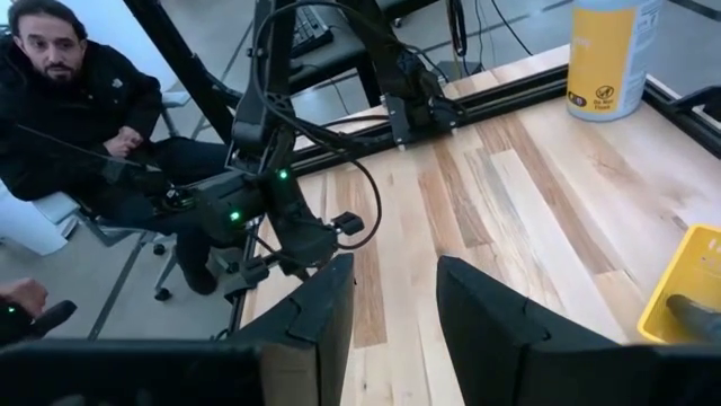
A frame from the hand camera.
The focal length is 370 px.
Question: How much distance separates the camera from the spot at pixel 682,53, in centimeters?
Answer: 194.2 cm

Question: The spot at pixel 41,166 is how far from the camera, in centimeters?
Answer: 127.7 cm

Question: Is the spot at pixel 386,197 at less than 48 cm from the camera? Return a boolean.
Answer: false

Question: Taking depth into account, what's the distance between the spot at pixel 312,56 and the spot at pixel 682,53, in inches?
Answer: 81.9 in

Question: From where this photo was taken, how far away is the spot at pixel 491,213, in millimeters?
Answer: 564 mm

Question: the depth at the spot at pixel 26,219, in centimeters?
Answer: 258.9 cm

